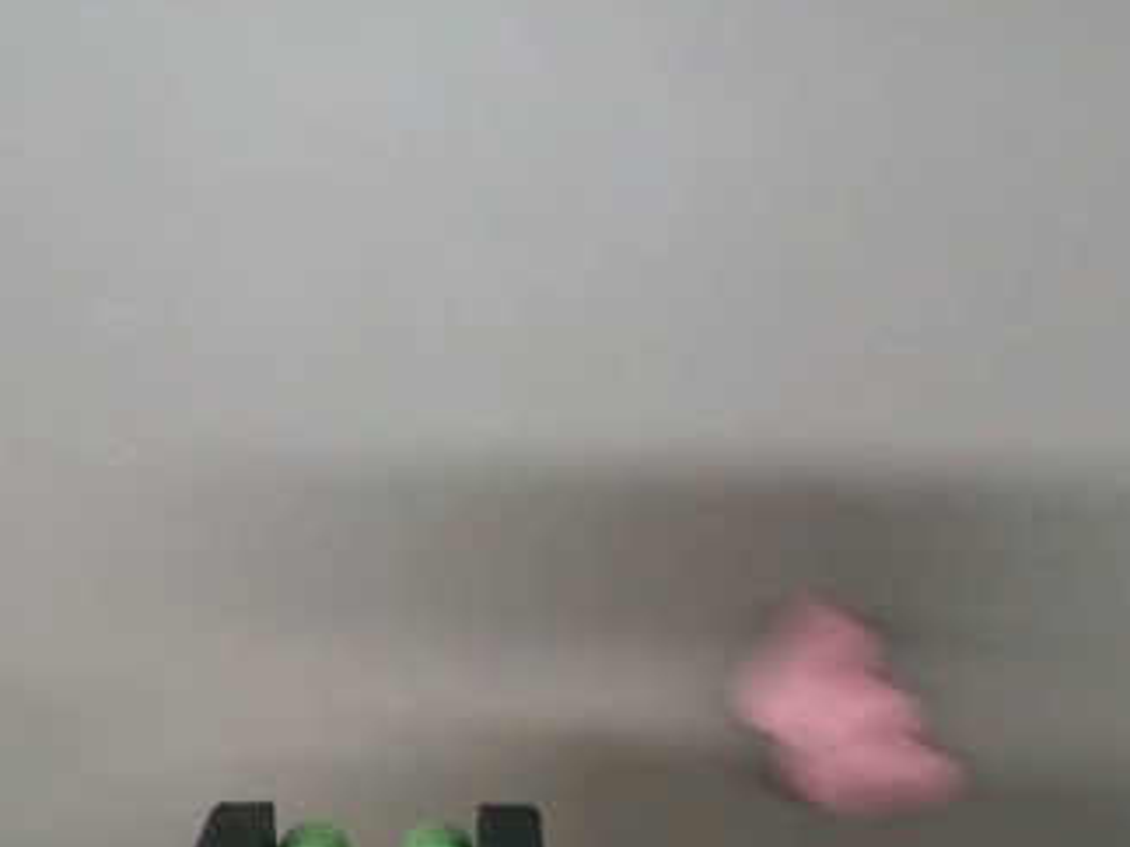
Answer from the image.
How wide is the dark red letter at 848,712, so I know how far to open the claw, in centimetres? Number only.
2.7
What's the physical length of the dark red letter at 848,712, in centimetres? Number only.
4.2
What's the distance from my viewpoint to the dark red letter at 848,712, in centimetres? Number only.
23.9
